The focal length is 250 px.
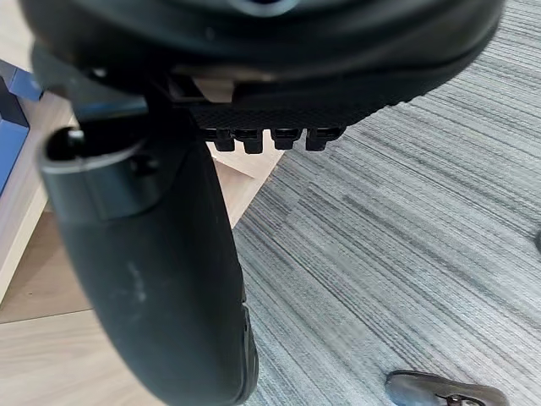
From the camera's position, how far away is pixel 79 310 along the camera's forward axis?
54.3 cm

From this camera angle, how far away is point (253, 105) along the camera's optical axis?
0.219 feet

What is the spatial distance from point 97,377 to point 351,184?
0.67 metres

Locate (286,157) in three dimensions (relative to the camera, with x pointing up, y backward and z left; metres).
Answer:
(0.137, -0.740, -0.035)

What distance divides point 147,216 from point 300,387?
721 mm

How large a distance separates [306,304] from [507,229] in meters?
0.45

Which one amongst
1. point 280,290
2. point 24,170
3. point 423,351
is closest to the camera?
point 24,170

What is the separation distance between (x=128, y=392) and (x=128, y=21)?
65.9 cm

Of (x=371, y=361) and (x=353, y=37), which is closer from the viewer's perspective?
(x=353, y=37)

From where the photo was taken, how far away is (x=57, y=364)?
450 mm

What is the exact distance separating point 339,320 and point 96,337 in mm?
525

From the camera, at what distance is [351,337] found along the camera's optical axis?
58.3 centimetres

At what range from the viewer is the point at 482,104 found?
0.54 meters

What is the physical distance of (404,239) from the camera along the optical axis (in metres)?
0.56

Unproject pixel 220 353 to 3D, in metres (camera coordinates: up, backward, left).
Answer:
(-0.042, -0.072, 0.015)

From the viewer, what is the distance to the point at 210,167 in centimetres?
6.6

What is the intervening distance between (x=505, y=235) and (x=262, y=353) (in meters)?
0.61

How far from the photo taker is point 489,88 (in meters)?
0.53

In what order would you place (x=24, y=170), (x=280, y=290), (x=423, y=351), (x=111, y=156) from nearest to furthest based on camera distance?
(x=111, y=156)
(x=24, y=170)
(x=423, y=351)
(x=280, y=290)

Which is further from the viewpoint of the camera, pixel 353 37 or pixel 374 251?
pixel 374 251

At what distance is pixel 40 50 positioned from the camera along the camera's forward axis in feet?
0.17

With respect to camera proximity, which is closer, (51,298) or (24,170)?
(24,170)

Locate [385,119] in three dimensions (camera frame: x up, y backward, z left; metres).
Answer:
(0.208, -0.624, -0.272)
